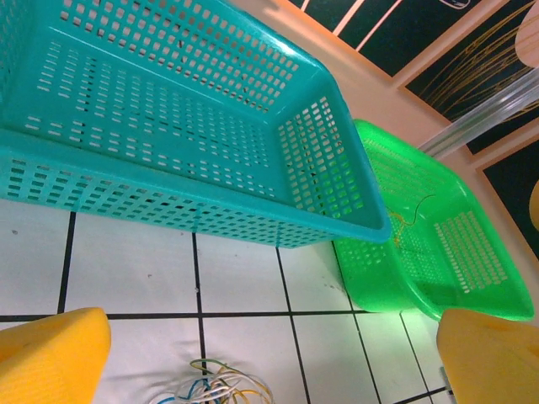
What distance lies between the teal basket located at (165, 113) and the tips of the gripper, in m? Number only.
0.317
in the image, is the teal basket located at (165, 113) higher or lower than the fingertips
higher
